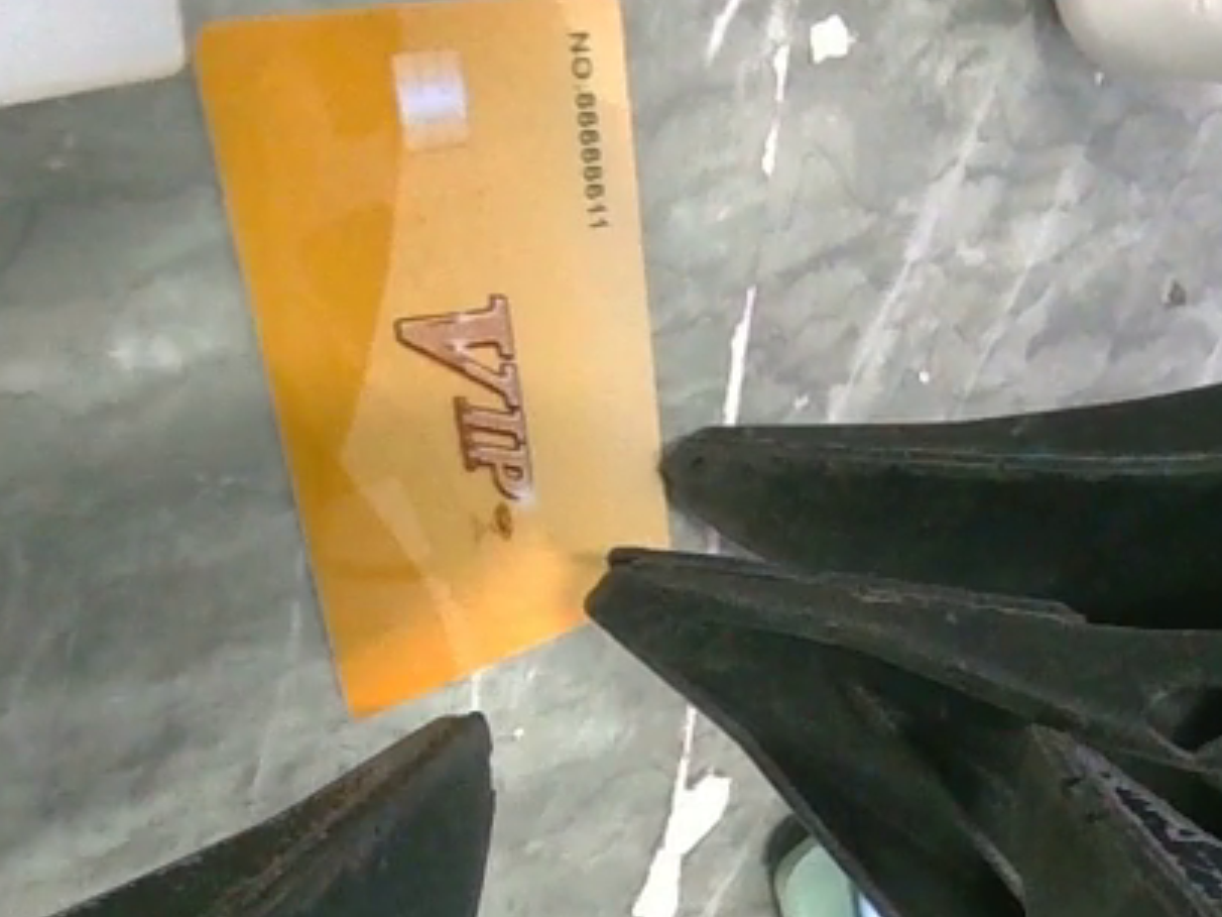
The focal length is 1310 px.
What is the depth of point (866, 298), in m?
0.213
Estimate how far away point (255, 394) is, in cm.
15.0
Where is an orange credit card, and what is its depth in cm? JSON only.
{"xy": [418, 122], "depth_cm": 15.2}
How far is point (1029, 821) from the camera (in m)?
0.142
